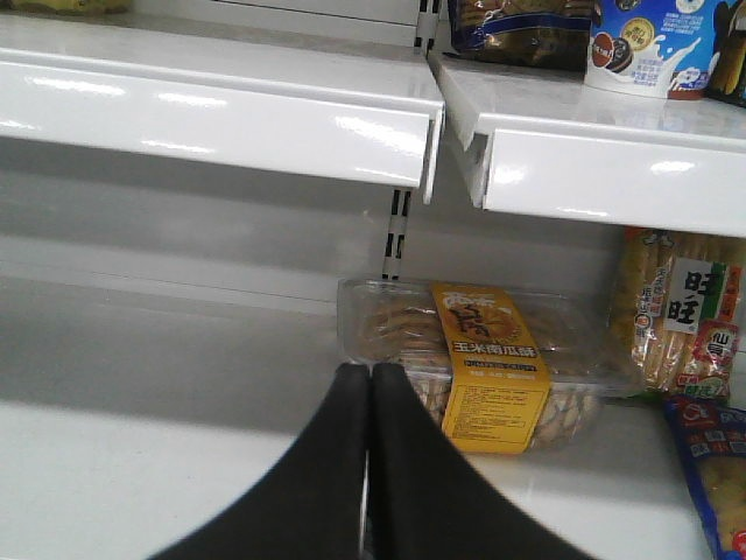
Q1. Would the gripper still be short of the yellow label at <501, 373> after advancing 40 cm in the direction it points?
A1. Nope

Q2. Does the yellow label at <501, 373> sit on the left-hand side of the gripper in this picture?
A2. Nope

